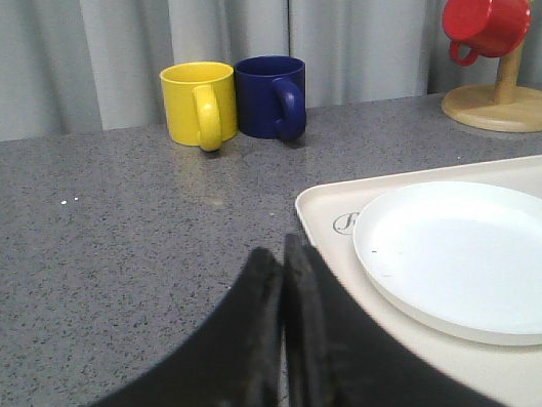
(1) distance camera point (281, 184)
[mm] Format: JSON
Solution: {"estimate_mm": 520}
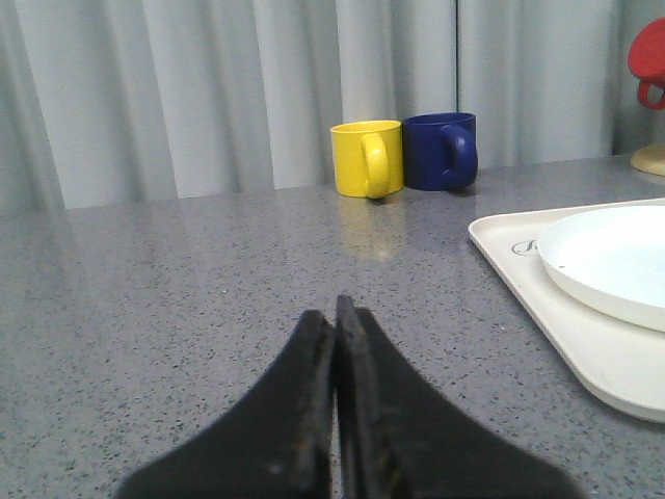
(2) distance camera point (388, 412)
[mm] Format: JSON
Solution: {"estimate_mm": 74}
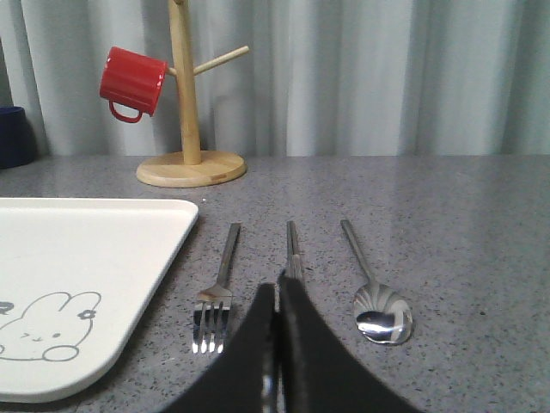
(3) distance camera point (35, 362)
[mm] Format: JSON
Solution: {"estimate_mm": 243}
